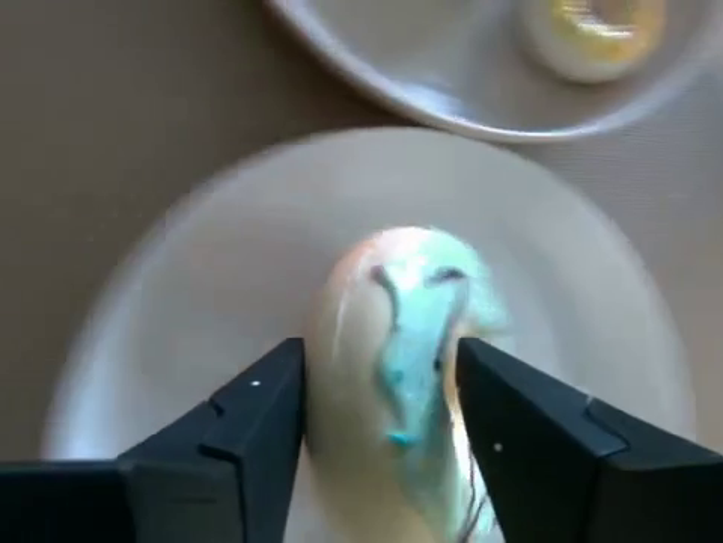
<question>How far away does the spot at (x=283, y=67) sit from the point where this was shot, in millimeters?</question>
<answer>163 millimeters.</answer>
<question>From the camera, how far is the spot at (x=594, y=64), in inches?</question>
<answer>6.8 inches.</answer>
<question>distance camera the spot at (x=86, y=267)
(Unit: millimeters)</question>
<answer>141 millimeters.</answer>
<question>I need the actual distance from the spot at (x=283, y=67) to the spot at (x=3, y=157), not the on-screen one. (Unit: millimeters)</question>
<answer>90 millimeters.</answer>
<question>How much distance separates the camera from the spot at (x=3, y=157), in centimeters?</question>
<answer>13.6 centimeters.</answer>
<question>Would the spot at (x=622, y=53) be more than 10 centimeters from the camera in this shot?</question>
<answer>Yes.</answer>
